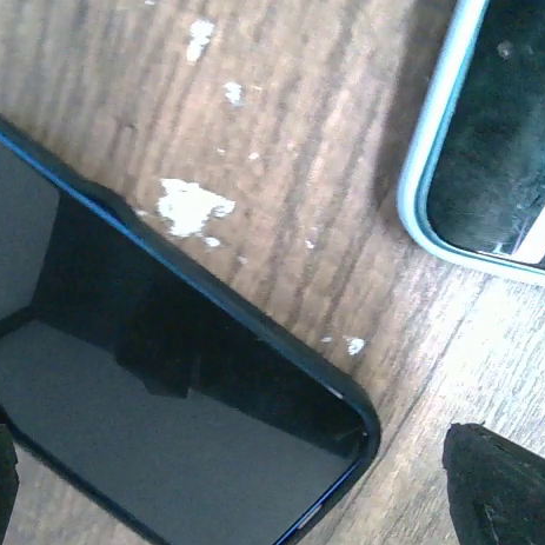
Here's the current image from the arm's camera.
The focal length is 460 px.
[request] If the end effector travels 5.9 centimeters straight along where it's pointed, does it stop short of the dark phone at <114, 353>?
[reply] no
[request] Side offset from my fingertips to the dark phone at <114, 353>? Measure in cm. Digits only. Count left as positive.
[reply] +3.1
